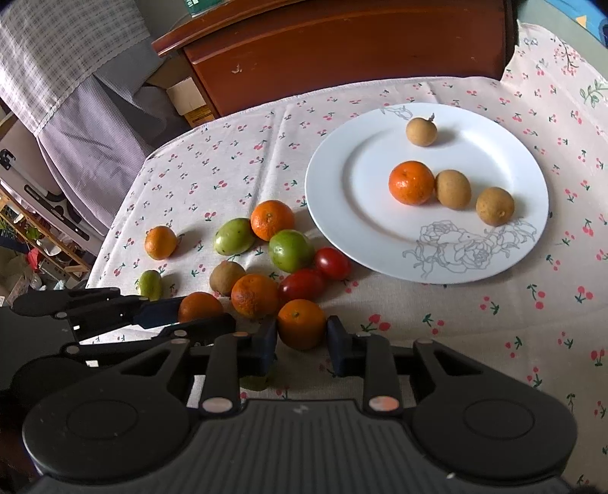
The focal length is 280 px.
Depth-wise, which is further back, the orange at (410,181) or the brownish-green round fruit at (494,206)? the orange
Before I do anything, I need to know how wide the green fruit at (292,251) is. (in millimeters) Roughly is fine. 29 millimeters
